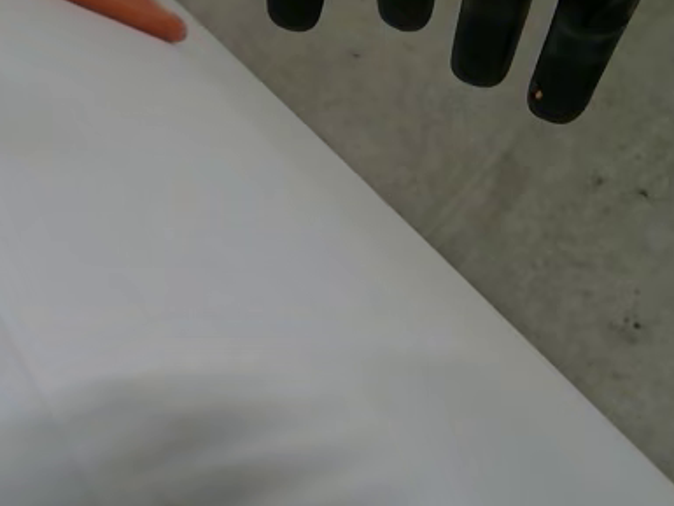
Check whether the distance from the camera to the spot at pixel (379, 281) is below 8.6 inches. No
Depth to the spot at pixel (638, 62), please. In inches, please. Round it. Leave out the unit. 26
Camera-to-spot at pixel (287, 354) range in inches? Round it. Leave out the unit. 13
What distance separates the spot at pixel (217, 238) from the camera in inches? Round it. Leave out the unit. 16
